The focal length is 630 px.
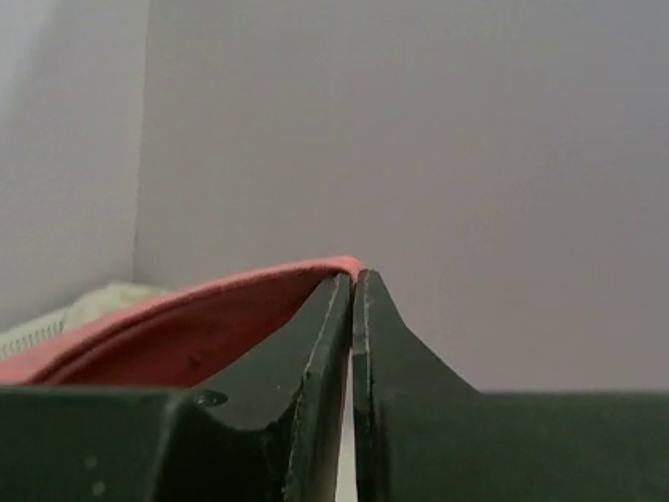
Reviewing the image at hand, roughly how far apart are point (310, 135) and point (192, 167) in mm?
260

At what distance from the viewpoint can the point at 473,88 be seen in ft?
2.708

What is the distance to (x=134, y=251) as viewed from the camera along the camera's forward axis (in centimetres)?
126.1

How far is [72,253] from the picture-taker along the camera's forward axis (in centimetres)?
113.6

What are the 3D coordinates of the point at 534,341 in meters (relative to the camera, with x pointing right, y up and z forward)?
(0.283, -0.127, 0.874)

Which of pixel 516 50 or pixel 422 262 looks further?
pixel 422 262

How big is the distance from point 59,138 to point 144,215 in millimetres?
235

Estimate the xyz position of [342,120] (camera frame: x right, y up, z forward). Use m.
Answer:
(0.013, 0.198, 0.946)

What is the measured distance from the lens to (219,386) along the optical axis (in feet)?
0.274

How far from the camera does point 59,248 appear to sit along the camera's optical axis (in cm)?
111.0

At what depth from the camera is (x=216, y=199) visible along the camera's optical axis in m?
1.119

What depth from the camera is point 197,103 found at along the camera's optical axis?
1.083 meters

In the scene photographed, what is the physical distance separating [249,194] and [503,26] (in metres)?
0.507

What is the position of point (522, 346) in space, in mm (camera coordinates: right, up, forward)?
(270, -136, 885)

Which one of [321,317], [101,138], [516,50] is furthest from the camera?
[101,138]

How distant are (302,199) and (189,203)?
24.8 cm

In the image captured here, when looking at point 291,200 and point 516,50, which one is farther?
point 291,200

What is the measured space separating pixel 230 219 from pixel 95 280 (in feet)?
0.971

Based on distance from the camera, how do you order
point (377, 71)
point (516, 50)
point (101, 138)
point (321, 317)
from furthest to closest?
point (101, 138) → point (377, 71) → point (516, 50) → point (321, 317)

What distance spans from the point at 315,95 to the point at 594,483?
3.157 ft

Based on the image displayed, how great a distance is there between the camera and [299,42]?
94.9cm

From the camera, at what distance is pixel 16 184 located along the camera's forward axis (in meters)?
1.000

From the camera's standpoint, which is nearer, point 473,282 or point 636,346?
point 636,346
